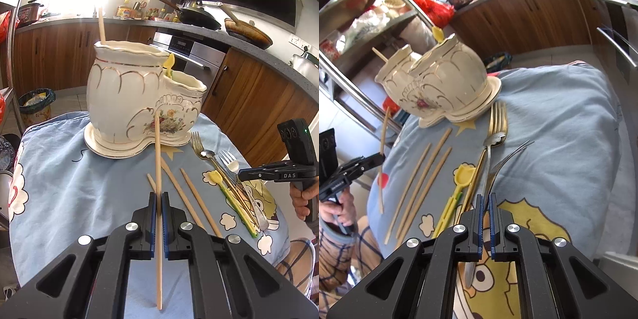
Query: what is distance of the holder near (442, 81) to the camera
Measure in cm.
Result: 15.3
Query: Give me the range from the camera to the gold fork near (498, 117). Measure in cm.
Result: 18.8
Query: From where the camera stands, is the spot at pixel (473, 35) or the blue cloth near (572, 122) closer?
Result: blue cloth near (572, 122)
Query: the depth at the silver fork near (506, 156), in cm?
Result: 15.4
